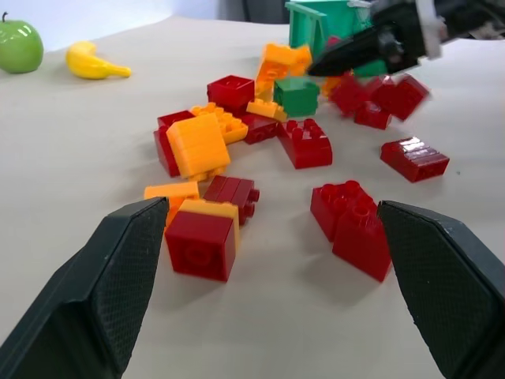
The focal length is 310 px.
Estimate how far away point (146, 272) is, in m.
0.08
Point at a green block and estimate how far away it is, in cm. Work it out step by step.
Position in the image: (295, 92)
Endpoints: (274, 96), (317, 96)
Apparent span = 317 − 274 = 43 px
Physical span ≈ 4.4 cm
Distance from the camera = focal length × physical span / apparent span = 310 × 4.4 / 43 = 31.7 cm
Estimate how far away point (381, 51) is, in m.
0.28
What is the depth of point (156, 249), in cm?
9.3
